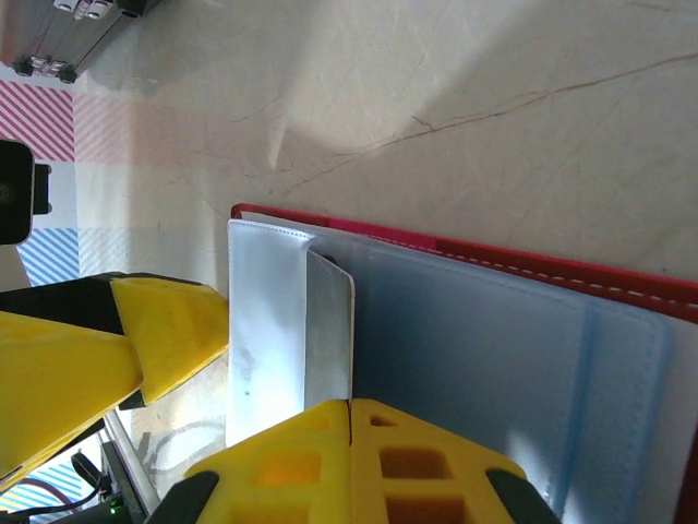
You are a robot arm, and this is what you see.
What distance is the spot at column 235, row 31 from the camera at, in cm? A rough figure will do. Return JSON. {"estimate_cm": 18}
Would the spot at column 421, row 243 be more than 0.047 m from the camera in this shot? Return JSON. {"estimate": true}
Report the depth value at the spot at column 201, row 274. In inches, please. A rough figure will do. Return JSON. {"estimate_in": 9}
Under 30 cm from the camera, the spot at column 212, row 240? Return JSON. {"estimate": true}
